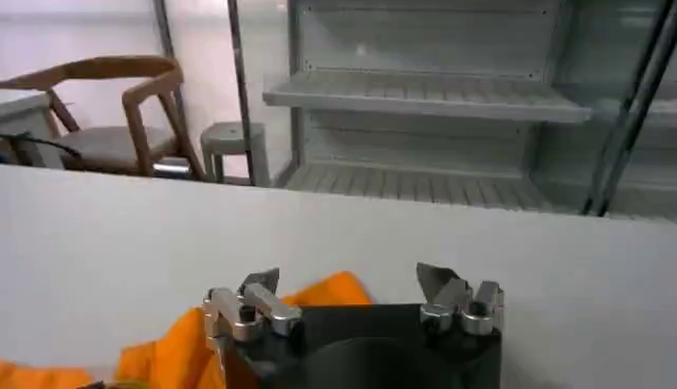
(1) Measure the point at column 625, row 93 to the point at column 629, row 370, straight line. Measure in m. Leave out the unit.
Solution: 0.846
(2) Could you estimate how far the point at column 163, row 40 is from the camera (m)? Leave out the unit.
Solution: 1.631
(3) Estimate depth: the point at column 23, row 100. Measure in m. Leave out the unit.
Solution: 0.732
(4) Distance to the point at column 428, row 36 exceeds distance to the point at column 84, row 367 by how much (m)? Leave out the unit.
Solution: 1.011
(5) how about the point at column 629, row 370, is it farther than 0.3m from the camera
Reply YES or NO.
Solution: NO
